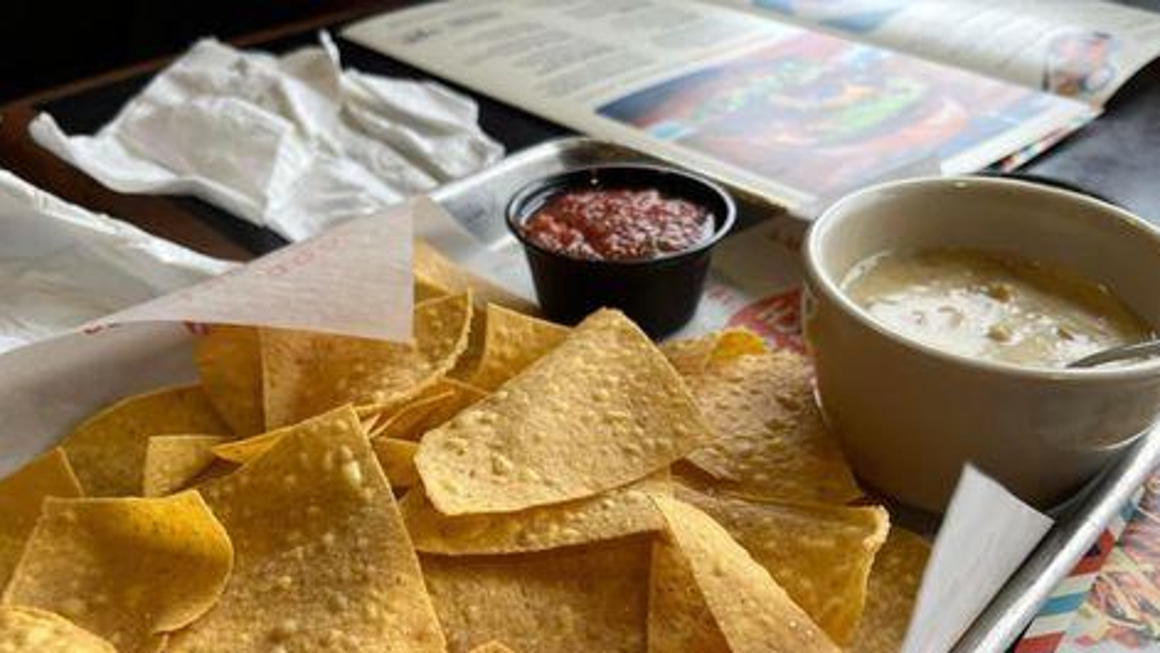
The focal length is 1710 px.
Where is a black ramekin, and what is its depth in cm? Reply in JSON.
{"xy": [621, 279], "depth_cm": 51.9}
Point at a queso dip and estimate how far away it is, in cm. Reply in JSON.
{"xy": [993, 306], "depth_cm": 46.3}
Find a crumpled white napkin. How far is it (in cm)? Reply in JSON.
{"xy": [281, 139], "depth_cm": 64.2}
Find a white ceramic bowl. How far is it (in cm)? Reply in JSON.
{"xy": [991, 400], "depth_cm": 42.6}
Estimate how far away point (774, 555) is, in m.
0.43
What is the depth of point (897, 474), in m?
0.46
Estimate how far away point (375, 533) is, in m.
0.42
